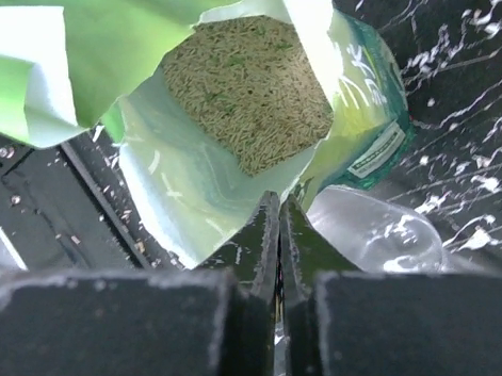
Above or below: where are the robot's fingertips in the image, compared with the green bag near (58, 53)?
Below
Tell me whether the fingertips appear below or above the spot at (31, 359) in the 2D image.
Above
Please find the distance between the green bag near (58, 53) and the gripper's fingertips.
Around 3.3 inches
